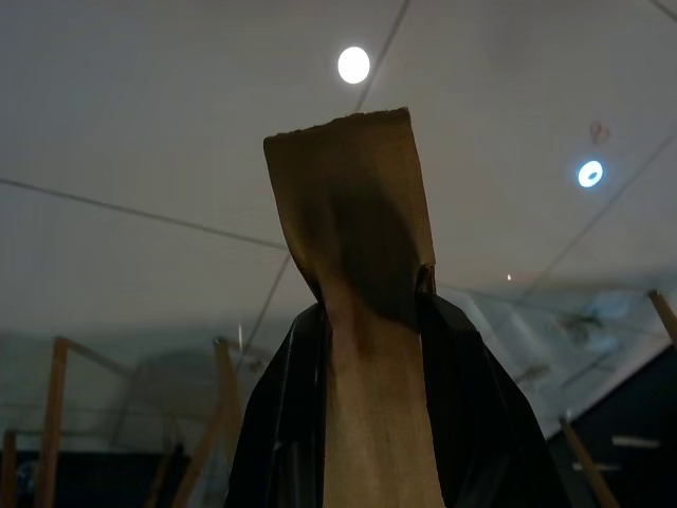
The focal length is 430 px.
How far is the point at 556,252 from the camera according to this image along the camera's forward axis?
932 mm

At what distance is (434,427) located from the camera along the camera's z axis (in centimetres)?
8.8

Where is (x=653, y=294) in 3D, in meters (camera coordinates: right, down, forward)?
(0.796, 0.113, 1.093)

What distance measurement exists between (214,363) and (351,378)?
0.977 metres

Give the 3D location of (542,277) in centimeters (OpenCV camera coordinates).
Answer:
(45.9, 6.3, 98.1)

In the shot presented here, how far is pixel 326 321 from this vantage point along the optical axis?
0.102 meters

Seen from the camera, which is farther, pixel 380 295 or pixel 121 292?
pixel 121 292

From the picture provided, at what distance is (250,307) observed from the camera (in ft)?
2.966

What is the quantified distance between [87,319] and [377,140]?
928mm

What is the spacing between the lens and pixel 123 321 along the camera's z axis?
873mm

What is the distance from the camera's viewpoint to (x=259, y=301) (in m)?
0.894

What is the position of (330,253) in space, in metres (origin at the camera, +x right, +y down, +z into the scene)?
(-0.003, 0.001, 0.106)

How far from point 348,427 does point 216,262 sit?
2.451ft

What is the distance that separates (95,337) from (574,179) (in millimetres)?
1018

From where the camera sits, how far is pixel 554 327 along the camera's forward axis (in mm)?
1121

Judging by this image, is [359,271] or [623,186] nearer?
[359,271]

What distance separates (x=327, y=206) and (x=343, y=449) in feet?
0.207

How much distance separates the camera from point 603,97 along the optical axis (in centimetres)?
75.0

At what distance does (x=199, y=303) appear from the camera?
0.873m

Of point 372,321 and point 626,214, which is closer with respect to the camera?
point 372,321
